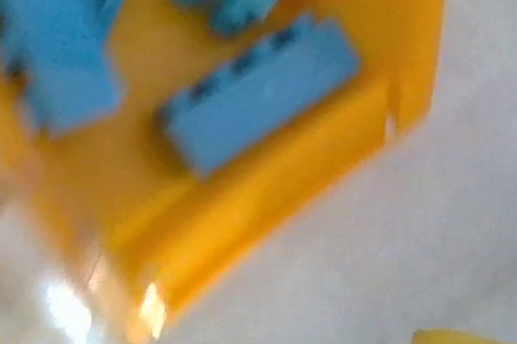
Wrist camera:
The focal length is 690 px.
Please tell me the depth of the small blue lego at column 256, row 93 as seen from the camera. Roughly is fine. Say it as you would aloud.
two hundred five millimetres

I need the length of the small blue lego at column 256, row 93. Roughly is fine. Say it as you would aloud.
sixty-two millimetres

